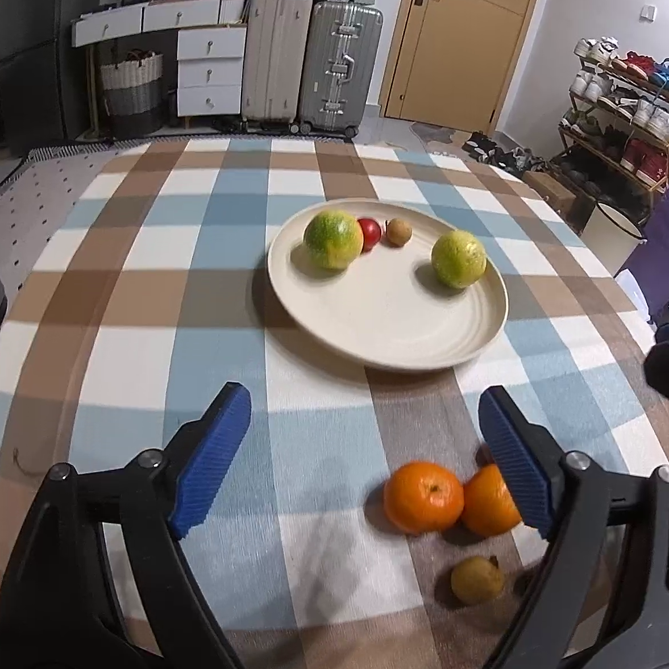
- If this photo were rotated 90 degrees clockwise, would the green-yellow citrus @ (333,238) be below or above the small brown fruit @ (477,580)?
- Above
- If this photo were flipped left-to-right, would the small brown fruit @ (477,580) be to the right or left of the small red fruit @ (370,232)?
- Left
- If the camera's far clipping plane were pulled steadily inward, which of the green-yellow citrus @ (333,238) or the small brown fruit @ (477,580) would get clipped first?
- The green-yellow citrus
